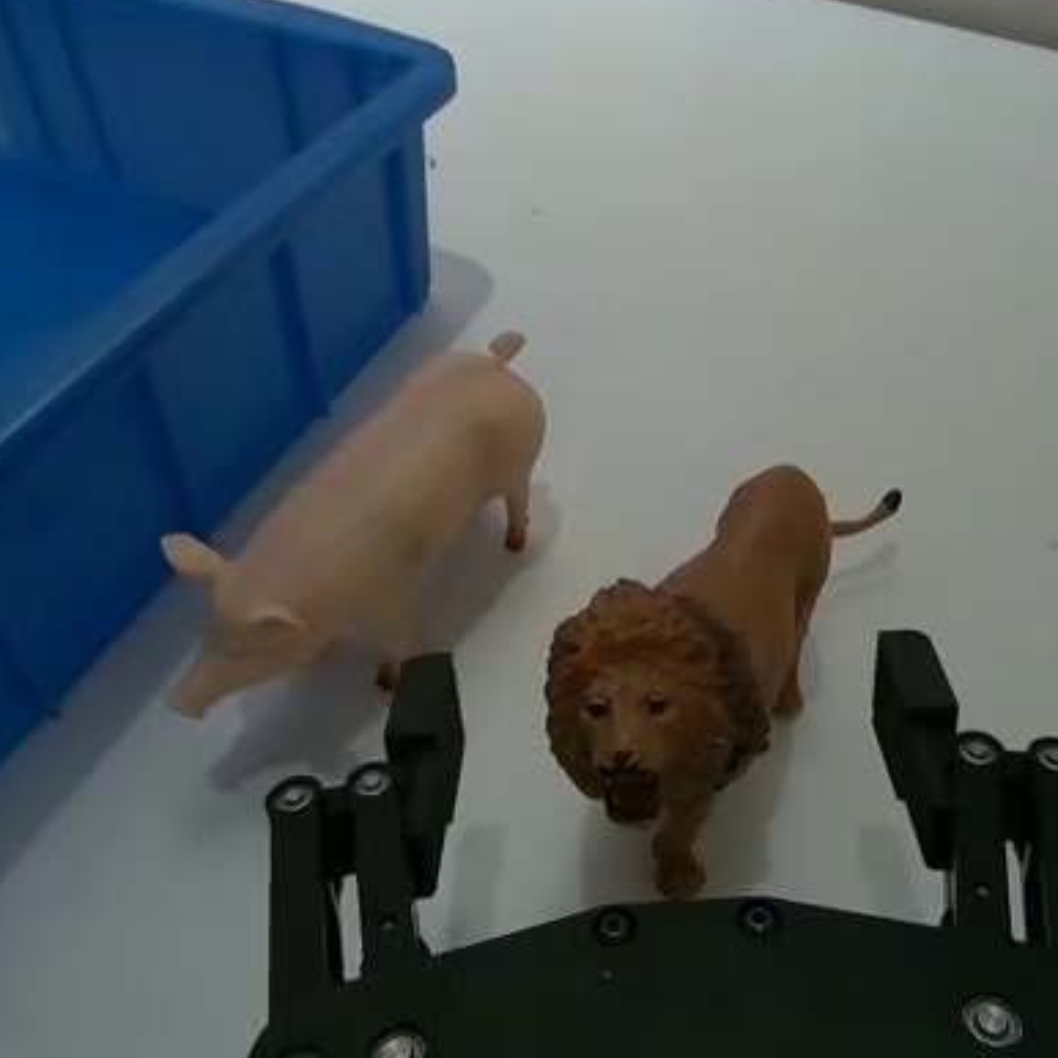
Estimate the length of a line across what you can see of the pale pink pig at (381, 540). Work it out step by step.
Physical size ≈ 8.4 cm
Edge pixels: (187, 670), (545, 431)
Size in pixels = √((545 - 187)² + (670 - 431)²) = 430 px
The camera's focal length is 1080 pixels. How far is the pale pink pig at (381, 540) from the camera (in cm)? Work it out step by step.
Distance from the camera = focal length × physical size / size in pixels = 1080 × 8.4 / 430 = 21.1 cm
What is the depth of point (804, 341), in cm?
31.8
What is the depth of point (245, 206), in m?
0.22
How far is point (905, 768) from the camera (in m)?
0.16
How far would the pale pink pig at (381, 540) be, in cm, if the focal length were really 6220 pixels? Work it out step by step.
Distance from the camera = focal length × physical size / size in pixels = 6220 × 8.4 / 430 = 121.5 cm
